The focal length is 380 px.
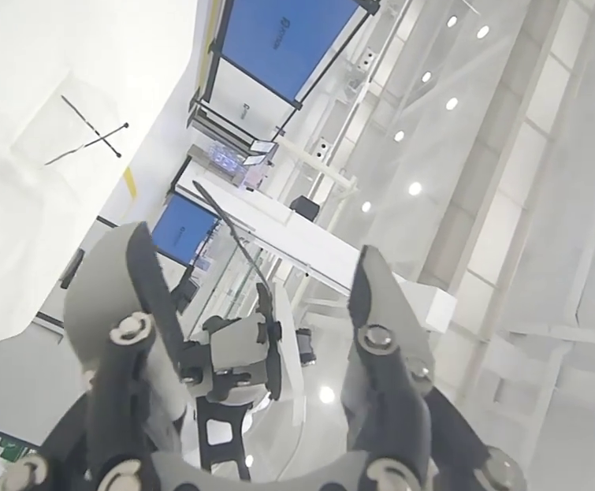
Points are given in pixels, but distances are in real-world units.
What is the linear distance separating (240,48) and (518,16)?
3833 millimetres

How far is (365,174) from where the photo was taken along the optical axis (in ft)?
19.546

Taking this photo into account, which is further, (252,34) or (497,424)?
(497,424)

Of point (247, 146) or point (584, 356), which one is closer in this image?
point (584, 356)

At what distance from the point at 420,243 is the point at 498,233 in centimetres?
81.2

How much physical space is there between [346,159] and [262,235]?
207.8 centimetres

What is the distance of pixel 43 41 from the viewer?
25.1 cm

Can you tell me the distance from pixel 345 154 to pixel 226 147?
2.194 m

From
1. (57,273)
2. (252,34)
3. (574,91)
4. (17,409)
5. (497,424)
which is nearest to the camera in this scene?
(57,273)

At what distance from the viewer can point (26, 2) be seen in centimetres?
21.6

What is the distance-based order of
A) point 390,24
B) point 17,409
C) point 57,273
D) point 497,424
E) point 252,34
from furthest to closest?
point 390,24, point 497,424, point 252,34, point 17,409, point 57,273

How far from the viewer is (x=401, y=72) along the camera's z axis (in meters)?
5.879

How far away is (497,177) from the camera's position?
4241 millimetres

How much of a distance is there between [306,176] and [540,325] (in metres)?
3.606

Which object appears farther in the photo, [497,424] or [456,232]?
[456,232]

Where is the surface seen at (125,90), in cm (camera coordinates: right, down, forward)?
(-22.9, -20.7, 45.2)

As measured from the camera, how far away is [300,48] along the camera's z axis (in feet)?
8.984

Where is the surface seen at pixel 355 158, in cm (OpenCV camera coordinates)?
(92.9, -141.9, 589.5)

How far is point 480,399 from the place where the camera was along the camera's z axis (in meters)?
3.862

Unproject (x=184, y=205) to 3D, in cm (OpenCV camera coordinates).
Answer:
(-157.7, -55.6, 479.3)

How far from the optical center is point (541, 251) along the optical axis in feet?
13.012

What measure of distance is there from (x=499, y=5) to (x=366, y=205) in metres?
3.199

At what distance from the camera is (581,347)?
3.330 m
